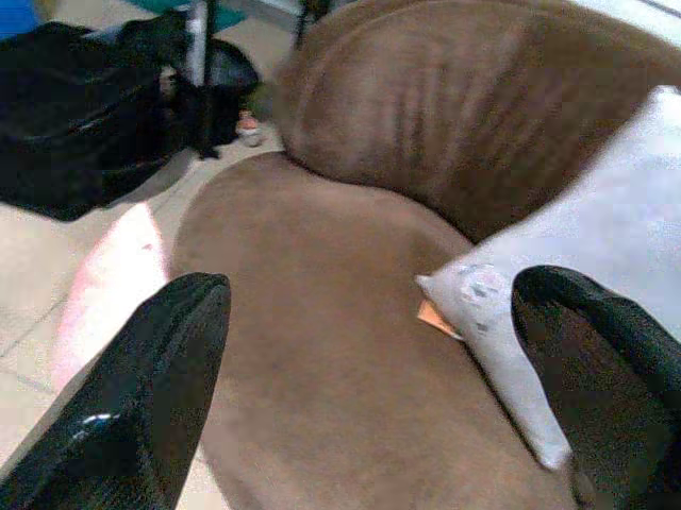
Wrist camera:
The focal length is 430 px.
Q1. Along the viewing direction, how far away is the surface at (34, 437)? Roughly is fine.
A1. 2 inches.

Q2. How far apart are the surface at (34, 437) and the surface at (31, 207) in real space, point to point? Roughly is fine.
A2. 47 inches.

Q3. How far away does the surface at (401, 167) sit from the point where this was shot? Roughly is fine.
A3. 31 inches.

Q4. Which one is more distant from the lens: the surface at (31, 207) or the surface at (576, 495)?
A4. The surface at (31, 207).

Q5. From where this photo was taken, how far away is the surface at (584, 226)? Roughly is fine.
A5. 20 inches.

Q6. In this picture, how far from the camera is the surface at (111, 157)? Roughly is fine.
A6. 41 inches.

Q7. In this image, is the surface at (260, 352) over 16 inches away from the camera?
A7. Yes.

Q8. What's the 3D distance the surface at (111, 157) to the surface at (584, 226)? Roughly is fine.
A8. 40 inches.

